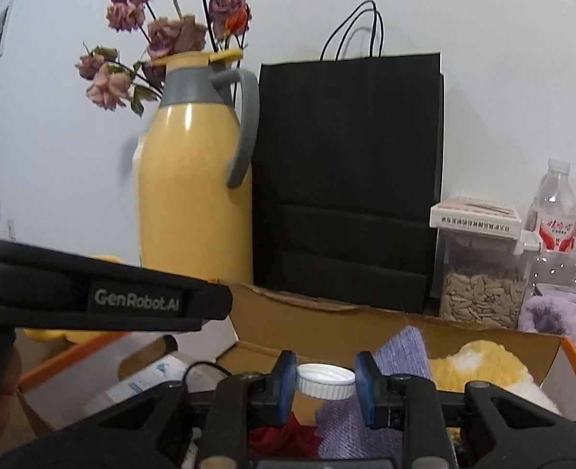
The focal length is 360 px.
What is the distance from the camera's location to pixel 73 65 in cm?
84.5

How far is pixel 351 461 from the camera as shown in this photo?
0.053 meters

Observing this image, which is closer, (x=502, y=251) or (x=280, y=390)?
(x=280, y=390)

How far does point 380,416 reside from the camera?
0.282 feet

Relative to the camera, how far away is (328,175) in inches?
17.55

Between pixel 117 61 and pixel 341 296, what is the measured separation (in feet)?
1.796

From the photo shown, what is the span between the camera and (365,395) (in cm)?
9.8

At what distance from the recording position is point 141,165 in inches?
15.12

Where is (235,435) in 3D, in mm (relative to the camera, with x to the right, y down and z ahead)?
(-12, 40, 64)

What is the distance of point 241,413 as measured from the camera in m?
0.073

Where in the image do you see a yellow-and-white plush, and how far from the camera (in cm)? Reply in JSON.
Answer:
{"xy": [475, 366], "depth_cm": 16.7}

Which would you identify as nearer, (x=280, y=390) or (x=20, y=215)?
(x=280, y=390)

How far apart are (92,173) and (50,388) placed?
807 mm

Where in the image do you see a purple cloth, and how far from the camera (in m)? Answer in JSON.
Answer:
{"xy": [403, 352], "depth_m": 0.179}

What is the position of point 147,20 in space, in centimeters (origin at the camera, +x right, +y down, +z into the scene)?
(-29.6, -44.3, 60.6)

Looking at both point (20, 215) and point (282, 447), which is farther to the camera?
point (20, 215)

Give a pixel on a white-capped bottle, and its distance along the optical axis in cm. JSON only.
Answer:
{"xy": [325, 377], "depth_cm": 12.2}

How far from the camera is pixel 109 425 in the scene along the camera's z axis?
0.219 ft

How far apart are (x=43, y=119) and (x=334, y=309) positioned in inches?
46.76

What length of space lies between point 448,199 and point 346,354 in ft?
0.823
